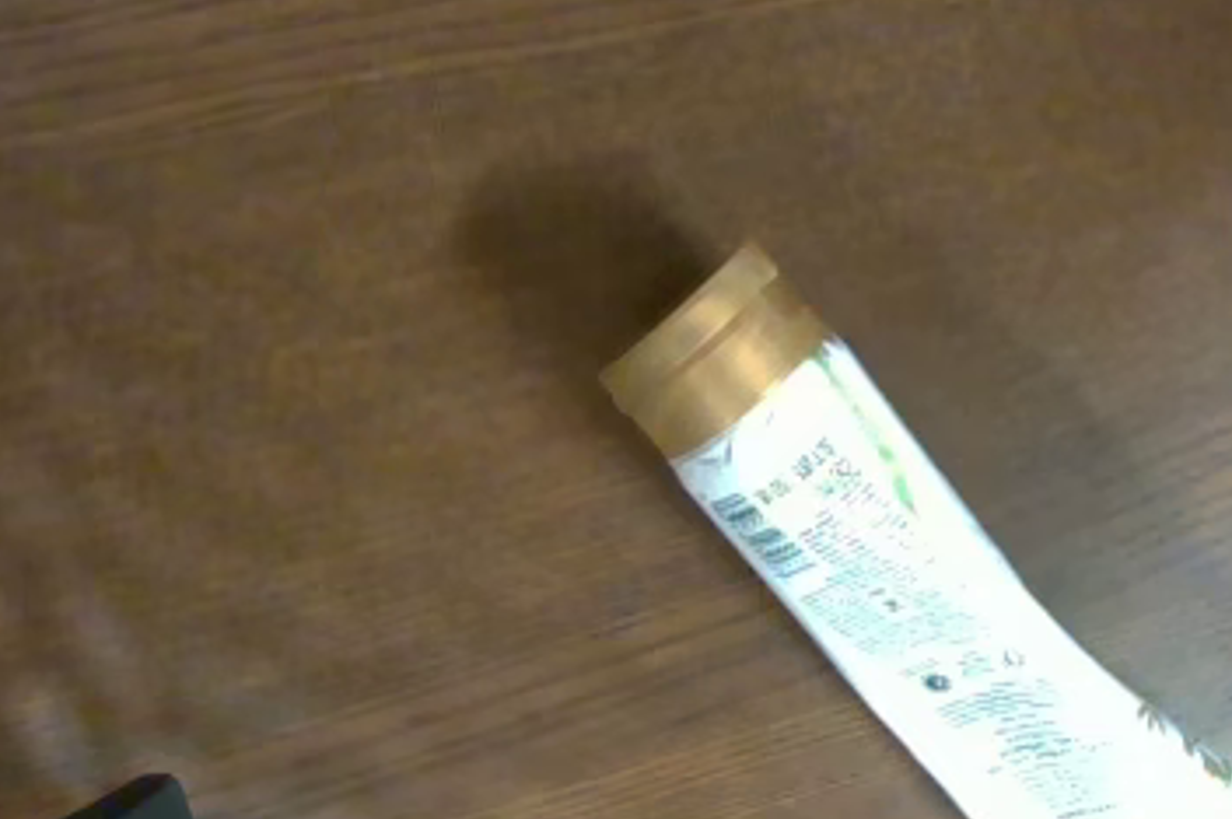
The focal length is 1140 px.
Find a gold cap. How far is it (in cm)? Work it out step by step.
Location: (740, 337)
Edges: (642, 421), (791, 288)
Size in pixels = √((791 - 642)² + (421 - 288)²) = 200 px
Real size ≈ 4.3 cm
Depth = focal length × real size / size in pixels = 1140 × 4.3 / 200 = 24.5 cm
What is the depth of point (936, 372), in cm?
29.7
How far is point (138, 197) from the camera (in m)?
0.262
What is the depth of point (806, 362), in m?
0.243
